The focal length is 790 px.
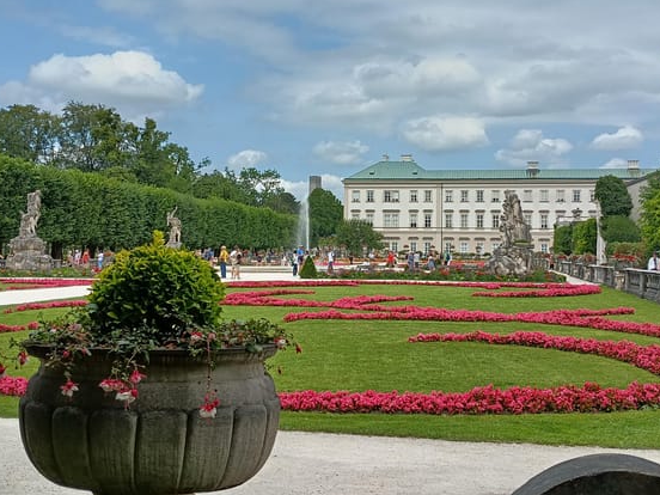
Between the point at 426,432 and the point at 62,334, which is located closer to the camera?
the point at 62,334

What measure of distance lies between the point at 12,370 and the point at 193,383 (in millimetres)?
8626

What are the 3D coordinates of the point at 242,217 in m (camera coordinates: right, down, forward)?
(-7.32, -2.56, 66.28)

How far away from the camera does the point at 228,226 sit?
6354 centimetres

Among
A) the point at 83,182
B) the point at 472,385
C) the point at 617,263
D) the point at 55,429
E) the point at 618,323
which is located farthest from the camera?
the point at 83,182

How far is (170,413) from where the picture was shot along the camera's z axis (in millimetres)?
2511

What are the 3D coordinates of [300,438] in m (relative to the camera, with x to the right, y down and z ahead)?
(-0.24, 1.56, 6.56)

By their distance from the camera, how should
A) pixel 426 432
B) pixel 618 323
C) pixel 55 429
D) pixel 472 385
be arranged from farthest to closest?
pixel 618 323, pixel 472 385, pixel 426 432, pixel 55 429

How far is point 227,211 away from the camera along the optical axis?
2492 inches

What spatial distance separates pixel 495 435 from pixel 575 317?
910cm

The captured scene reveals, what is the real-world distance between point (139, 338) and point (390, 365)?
7.67 m

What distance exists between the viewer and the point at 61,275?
33614 mm

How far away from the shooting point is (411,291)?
81.8 ft

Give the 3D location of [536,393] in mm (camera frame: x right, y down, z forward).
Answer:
(2019, 1430, 7784)

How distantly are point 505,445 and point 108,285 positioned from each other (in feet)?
14.0

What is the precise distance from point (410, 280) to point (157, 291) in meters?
29.6

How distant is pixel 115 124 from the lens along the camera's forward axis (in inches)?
2588

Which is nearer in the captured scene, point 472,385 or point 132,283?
point 132,283

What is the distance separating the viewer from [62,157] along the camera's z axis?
6541 cm

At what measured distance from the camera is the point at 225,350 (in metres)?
2.63

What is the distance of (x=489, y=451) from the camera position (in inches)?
242

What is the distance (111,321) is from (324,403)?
16.6 ft

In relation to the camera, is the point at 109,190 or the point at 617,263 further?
the point at 109,190
